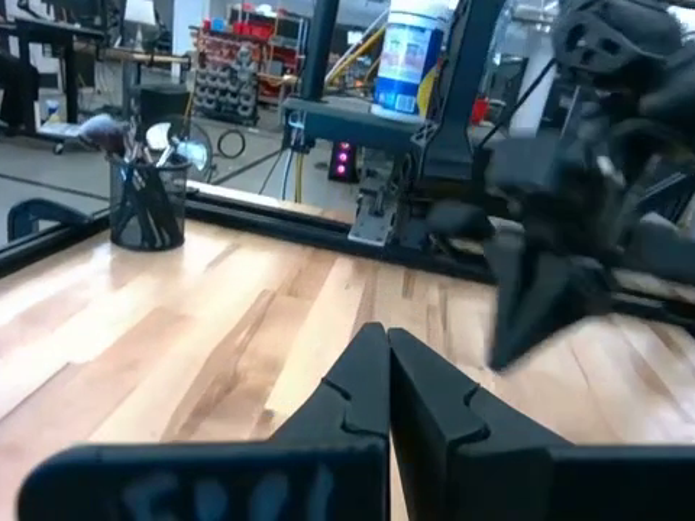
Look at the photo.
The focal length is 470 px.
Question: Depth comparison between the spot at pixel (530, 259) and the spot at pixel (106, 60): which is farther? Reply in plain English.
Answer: Of the spot at pixel (530, 259) and the spot at pixel (106, 60), the camera is farther from the spot at pixel (106, 60).

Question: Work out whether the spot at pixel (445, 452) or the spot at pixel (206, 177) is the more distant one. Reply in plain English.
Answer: Comparing the spot at pixel (206, 177) and the spot at pixel (445, 452), the more distant object is the spot at pixel (206, 177).

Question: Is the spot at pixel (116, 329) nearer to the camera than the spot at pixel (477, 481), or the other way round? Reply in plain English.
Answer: In the depth comparison of the spot at pixel (477, 481) and the spot at pixel (116, 329), the closer one is the spot at pixel (477, 481).

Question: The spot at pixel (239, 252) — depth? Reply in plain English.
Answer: The camera's distance to the spot at pixel (239, 252) comes out to 0.568 m.

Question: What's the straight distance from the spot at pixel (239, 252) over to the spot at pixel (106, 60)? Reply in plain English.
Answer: From the spot at pixel (239, 252) to the spot at pixel (106, 60) it is 4.313 m.

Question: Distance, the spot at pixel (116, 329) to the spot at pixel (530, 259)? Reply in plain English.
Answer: As the crow flies, the spot at pixel (116, 329) to the spot at pixel (530, 259) is 0.323 m.

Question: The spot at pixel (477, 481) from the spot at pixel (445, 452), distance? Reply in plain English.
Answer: The spot at pixel (445, 452) lies at a distance from the spot at pixel (477, 481) of about 0.010 m.

